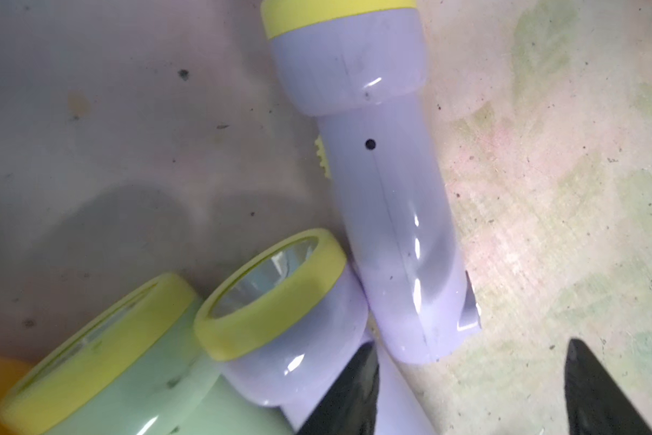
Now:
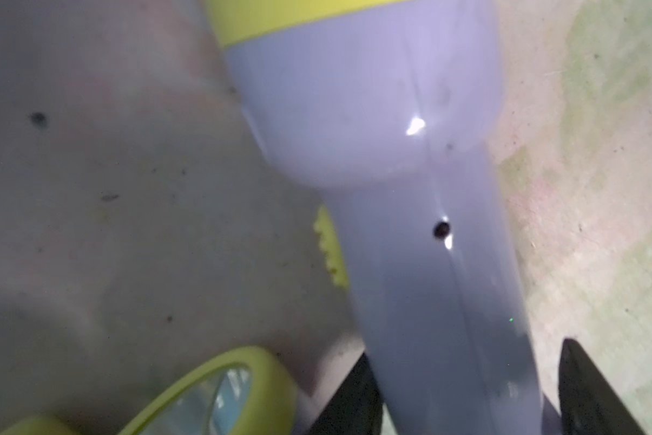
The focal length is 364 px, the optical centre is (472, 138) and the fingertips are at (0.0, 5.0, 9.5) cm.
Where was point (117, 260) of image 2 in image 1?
[223, 170]
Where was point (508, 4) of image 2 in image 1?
[476, 10]
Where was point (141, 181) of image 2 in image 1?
[243, 116]
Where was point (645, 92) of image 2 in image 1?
[566, 68]
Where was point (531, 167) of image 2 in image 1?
[494, 116]
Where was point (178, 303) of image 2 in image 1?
[259, 203]
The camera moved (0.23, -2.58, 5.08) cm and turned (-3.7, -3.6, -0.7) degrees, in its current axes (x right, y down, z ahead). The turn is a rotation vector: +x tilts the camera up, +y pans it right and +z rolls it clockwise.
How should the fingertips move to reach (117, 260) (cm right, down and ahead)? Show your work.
Match in image 1: (223, 170)
Lens distortion: small
With the camera's turn undone = (223, 170) rotated by (3.7, 3.6, 0.7) degrees = (256, 143)
Disparity in x = 256 - 117 = 139 px
Pixels from centre = 256 - 472 = -216 px
Depth = (focal length · move right - pixels from centre · move ahead) / disparity = (364 · 0.23 - (-216) · 5.08) / 139 = (83.72 - (-1097.28)) / 139 = 1181 / 139 = 8.5 cm
Right of the camera ≈ -8.3 cm
Down from the camera ≈ 2.6 cm
Offset = (right, down, depth) - fingertips = (-8.3, 2.6, 8.5) - (0.0, 5.0, 9.5) = (-8.3, -2.4, -1.0) cm
Would closing now pinch that exact spot? no
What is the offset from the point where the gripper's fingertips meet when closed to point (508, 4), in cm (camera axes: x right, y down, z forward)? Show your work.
Match in image 1: (476, 10)
Lens distortion: small, but non-square pixels can throw off triangulation
Depth by eye ≈ 9.1 cm
Right of the camera ≈ 0.9 cm
Down from the camera ≈ -3.1 cm
Offset = (right, down, depth) - fingertips = (0.9, -3.1, 9.1) - (0.0, 5.0, 9.5) = (0.9, -8.1, -0.4) cm
Would closing now pinch that exact spot? no
